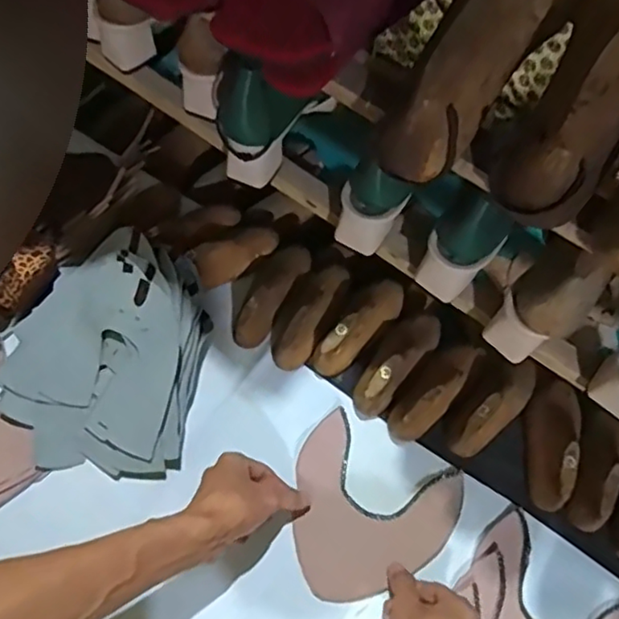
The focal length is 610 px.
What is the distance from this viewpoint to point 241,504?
0.516 metres

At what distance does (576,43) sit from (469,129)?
4.30 inches

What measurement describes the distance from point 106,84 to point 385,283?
0.480 meters

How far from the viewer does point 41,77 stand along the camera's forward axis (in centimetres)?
79.4

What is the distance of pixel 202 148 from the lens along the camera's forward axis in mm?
862

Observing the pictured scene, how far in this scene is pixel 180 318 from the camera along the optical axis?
2.022 ft

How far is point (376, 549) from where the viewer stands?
59.9 centimetres

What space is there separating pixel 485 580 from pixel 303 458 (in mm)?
210

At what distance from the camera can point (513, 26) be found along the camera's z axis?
0.393 metres

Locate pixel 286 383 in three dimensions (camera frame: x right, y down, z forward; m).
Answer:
(-0.025, 0.081, 0.671)

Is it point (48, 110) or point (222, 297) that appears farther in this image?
point (48, 110)

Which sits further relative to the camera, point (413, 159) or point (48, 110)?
point (48, 110)

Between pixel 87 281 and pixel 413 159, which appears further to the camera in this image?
pixel 87 281

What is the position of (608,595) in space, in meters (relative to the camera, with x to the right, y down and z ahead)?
(0.289, 0.276, 0.590)

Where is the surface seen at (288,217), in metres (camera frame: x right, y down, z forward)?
(-0.028, -0.122, 0.809)

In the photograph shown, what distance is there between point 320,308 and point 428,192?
190 millimetres

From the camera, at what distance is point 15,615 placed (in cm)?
36.4

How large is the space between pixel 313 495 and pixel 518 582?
21.4cm

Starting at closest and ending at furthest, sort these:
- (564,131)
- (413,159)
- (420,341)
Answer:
1. (564,131)
2. (413,159)
3. (420,341)

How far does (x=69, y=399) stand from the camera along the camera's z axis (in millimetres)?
639

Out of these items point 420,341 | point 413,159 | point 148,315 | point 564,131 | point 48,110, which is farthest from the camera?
point 48,110

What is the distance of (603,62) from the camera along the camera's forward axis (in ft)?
1.165

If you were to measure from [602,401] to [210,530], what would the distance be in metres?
0.358
